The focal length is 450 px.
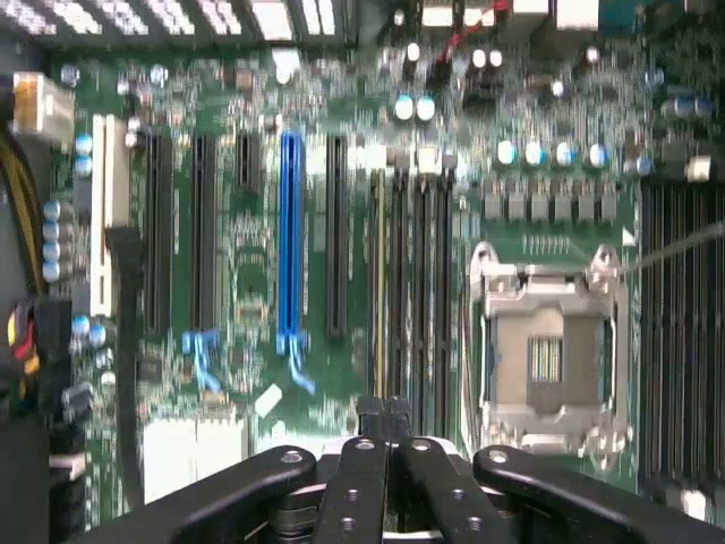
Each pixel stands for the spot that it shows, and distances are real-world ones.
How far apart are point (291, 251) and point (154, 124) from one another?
0.294 ft

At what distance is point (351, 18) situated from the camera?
0.611 ft

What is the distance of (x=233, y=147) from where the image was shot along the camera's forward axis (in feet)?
0.677

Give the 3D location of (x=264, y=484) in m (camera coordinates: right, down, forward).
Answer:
(-0.020, 0.042, 0.090)

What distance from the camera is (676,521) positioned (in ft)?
0.254

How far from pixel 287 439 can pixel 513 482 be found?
0.436 feet

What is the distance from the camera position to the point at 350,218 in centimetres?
20.4

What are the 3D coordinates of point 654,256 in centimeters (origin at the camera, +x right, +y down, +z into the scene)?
(13.4, -1.0, 20.1)

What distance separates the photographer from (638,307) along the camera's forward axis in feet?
0.665

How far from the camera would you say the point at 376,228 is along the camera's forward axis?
0.203m

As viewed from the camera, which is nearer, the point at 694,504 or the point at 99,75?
the point at 694,504

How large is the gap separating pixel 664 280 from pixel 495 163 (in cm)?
9.3

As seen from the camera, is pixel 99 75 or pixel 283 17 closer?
pixel 283 17

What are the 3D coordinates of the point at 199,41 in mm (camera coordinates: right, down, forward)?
(-73, -108, 201)

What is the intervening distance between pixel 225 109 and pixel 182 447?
0.510ft

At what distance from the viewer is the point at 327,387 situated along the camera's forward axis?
0.673 ft

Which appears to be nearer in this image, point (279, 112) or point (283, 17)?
point (283, 17)

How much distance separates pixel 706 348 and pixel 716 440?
41 millimetres

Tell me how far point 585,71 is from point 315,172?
133mm

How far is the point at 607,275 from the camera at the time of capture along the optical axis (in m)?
0.200

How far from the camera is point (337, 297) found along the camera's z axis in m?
0.202
